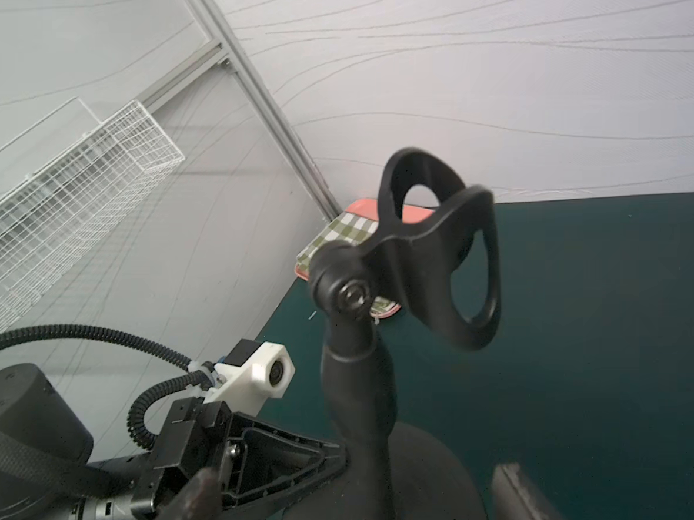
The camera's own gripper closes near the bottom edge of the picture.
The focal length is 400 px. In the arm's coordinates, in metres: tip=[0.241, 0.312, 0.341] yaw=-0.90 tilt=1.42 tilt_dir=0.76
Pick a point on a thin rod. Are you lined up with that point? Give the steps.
Thin rod: pixel (361, 385)
Where the gripper would land if it went straight down: below the image
Offset right in the image ~ -0.002 m
Offset up in the image ~ 0.038 m
Image right, in the arm's axes = (cos(yaw), sin(yaw)) = (cos(-0.90), sin(-0.90)) = (0.622, -0.783)
Image up, in the arm's axes = (-sin(yaw), cos(yaw)) = (0.783, 0.622)
Move = offset right * image right + offset up * image up = -0.002 * (0.622, -0.783) + 0.038 * (0.783, 0.622) = (0.029, 0.025) m
New position = tip + move = (0.241, 0.312) + (0.029, 0.025) = (0.270, 0.337) m
Distance to move = sqrt(0.029**2 + 0.025**2) = 0.038 m
Lined up (within 0.02 m)? 0.038 >= 0.02, so no
